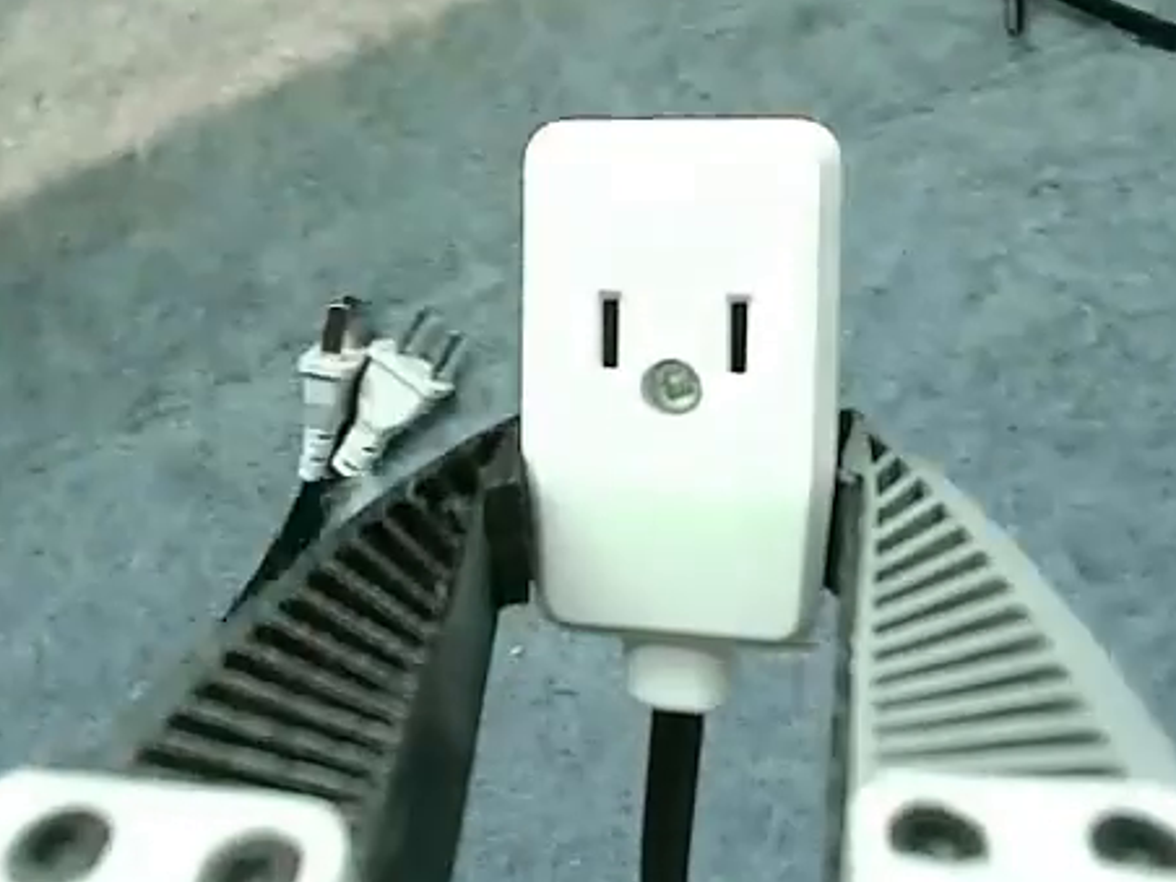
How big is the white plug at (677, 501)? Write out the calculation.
Actual size ≈ 6.1 cm
Edge pixels: (675, 711), (683, 121)
Size in the image = √((683 - 675)² + (711 - 121)²) = 590 px
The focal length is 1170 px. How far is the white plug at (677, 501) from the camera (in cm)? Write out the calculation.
Distance from the camera = focal length × actual size / size in the image = 1170 × 6.1 / 590 = 12.1 cm
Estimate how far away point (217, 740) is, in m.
0.08
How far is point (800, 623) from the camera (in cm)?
11.6
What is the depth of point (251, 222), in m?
0.35
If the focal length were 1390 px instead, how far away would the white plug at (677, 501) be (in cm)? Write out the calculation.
Distance from the camera = focal length × actual size / size in the image = 1390 × 6.1 / 590 = 14.4 cm
